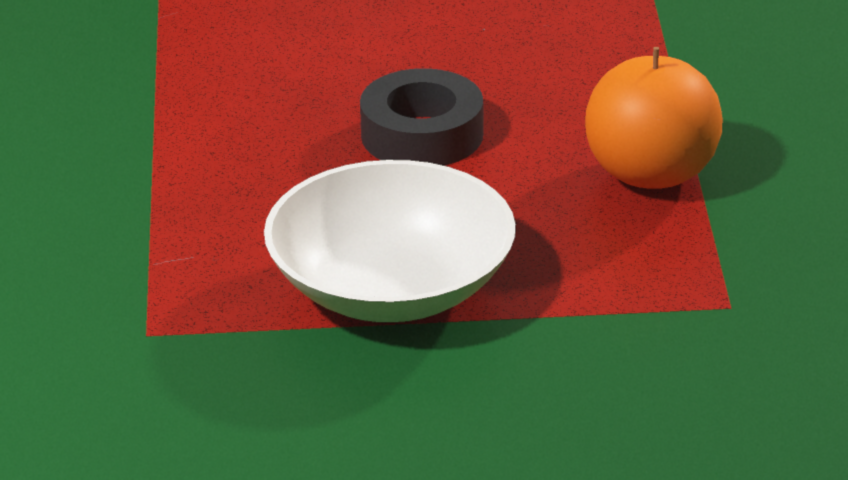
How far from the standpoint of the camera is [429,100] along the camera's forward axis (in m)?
1.335

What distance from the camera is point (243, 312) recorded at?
1214 millimetres

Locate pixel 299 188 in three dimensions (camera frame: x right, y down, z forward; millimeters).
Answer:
(-54, -22, 1238)

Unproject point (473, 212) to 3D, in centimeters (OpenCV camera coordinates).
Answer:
(2.1, -1.2, 123.9)

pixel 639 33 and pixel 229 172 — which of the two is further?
pixel 639 33

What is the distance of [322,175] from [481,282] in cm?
10.1

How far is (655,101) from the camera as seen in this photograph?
4.106 ft

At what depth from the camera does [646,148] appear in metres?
1.253

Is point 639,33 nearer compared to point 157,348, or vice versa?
point 157,348

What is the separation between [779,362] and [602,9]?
298mm

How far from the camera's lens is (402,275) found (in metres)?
1.227

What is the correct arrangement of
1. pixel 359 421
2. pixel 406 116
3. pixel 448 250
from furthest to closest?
1. pixel 406 116
2. pixel 448 250
3. pixel 359 421

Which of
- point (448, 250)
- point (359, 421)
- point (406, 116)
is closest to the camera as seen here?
point (359, 421)

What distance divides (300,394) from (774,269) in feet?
0.716

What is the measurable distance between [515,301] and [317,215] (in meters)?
0.096

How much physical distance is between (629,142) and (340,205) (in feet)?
0.425

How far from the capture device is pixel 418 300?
117.0cm

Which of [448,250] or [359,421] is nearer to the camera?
[359,421]

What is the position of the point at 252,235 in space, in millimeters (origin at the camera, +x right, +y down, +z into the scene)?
(-76, -2, 1261)

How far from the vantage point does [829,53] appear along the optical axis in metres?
1.382

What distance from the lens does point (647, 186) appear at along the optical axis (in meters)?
1.273

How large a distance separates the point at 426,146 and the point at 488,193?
2.87 inches

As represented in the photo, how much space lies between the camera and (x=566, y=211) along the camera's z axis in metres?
1.273
